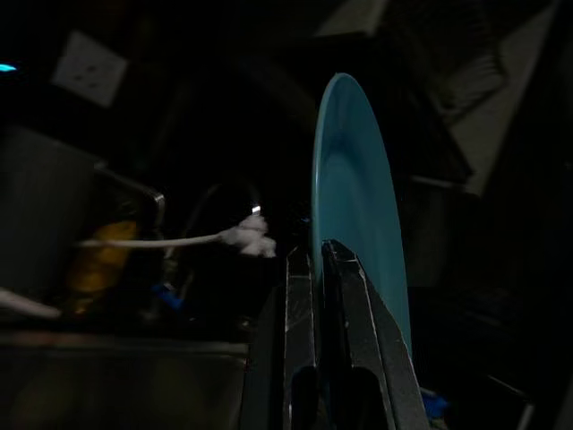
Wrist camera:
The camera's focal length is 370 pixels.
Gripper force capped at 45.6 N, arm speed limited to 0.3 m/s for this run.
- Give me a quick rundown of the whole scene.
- It's a very dark, cluttered area that looks like a kitchen sink, with a faucet, a brush and a yellow bottle-like item on the left. Black gripper fingers in the foreground hold a blue plate on edge. There's a wall socket at upper left and what looks like a rack or shelf at upper right.
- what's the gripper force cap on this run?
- The gripper force is capped at 45.6 N.
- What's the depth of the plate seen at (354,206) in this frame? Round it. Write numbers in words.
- Twenty-two centimetres.
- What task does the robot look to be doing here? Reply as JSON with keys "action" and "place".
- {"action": "holding a plate, possibly to wash or put away", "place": "by a kitchen sink"}
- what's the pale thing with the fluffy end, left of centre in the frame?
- A white-handled brush
